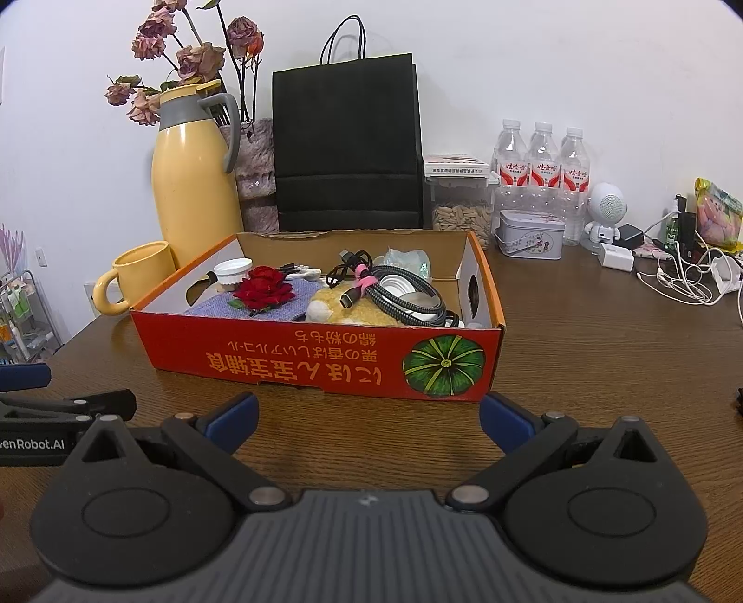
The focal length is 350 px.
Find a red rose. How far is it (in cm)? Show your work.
Location: (264, 290)
Edges: (239, 299), (284, 278)
Apparent size = √((284 − 239)² + (299 − 278)²) = 50 px
True size ≈ 4.9 cm
Depth = focal length × true size ÷ apparent size = 350 × 4.9 ÷ 50 = 34.3 cm
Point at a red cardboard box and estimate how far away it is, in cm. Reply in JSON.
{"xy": [426, 363], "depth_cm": 24.6}
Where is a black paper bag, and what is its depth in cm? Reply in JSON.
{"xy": [347, 122], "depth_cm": 50.9}
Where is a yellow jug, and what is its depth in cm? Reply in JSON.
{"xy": [194, 189], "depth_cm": 44.6}
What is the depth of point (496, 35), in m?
0.46
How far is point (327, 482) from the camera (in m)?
0.21
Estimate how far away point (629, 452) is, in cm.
7.0
